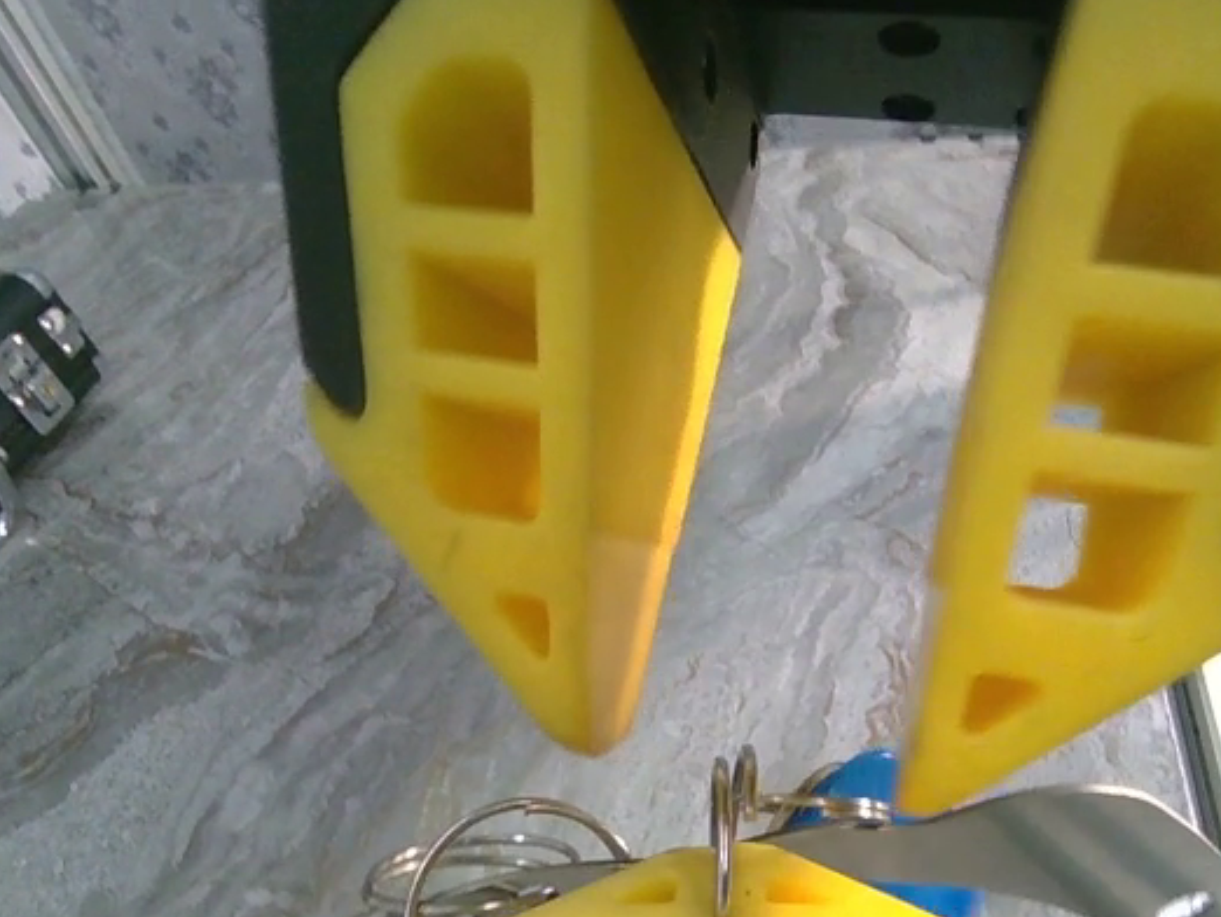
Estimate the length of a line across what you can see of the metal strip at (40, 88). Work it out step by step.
Actual size ≈ 5.4 cm
Edge pixels: (12, 107), (73, 67)
Apparent size = √((73 - 12)² + (107 - 67)²) = 73 px
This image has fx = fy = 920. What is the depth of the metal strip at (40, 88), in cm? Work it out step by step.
Distance = focal length · actual size / apparent size = 920 · 5.4 / 73 = 68.1 cm
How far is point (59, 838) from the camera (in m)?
0.292
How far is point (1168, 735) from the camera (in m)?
0.270
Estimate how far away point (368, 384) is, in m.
0.072
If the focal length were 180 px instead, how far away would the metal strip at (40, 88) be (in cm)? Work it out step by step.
Distance = focal length · actual size / apparent size = 180 · 5.4 / 73 = 13.3 cm
